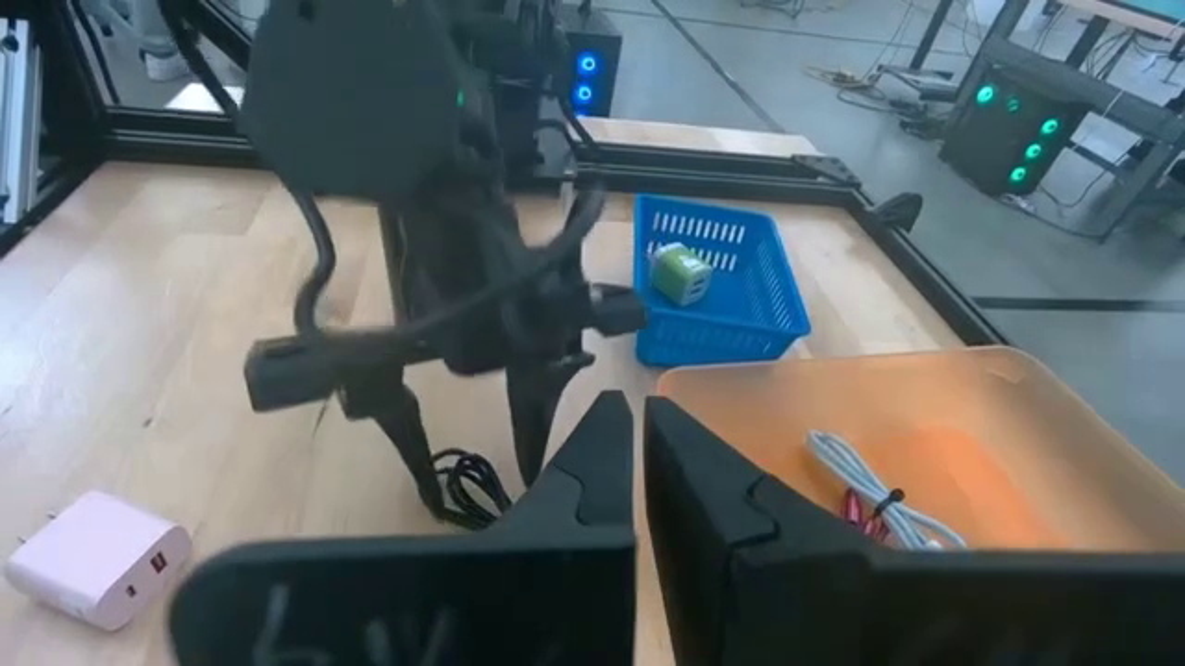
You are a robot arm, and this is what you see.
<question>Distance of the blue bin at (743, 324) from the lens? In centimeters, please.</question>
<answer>The depth is 37.3 cm.</answer>
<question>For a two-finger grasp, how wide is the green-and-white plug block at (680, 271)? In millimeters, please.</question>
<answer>It measures about 48 mm.</answer>
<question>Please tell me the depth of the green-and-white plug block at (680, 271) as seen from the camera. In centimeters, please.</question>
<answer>The depth is 44.9 cm.</answer>
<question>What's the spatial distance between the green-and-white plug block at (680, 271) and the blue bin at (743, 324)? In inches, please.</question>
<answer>Looks like 3.6 in.</answer>
